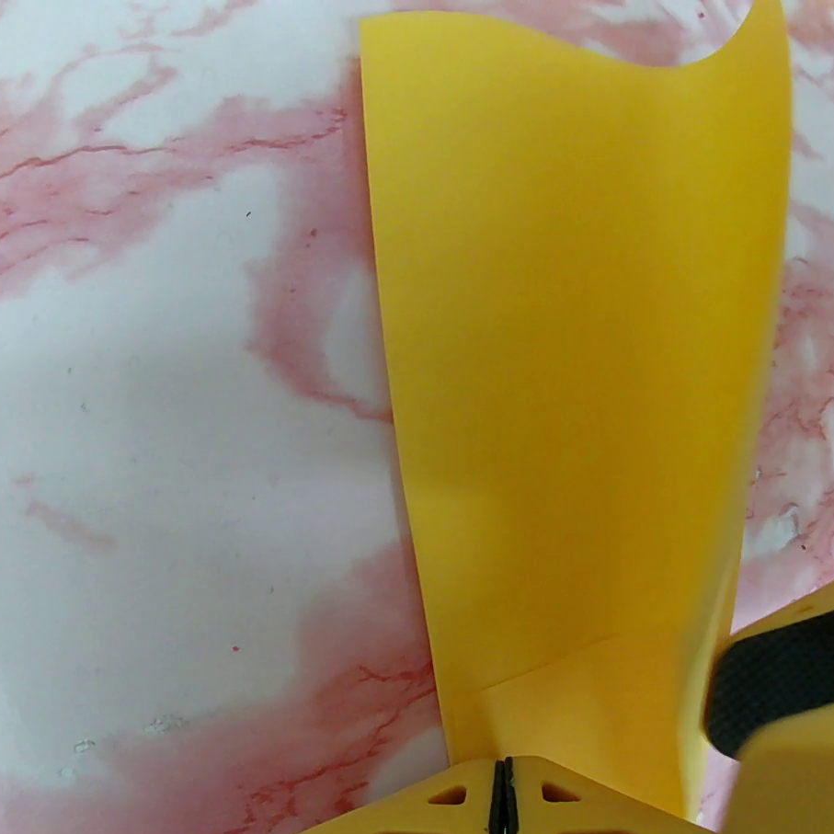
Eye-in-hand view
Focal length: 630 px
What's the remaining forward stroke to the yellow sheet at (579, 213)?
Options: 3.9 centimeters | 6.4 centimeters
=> 3.9 centimeters
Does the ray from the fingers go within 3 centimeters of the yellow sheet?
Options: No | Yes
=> No
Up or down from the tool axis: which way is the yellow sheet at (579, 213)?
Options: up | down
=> up
